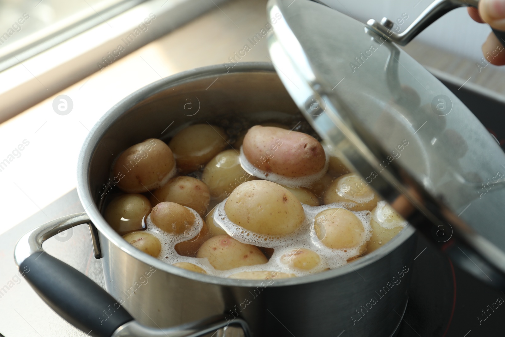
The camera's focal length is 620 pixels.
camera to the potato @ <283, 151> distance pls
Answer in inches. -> 18.5
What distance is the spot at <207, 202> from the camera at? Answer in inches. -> 18.7
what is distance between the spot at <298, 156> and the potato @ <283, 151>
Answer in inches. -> 0.5
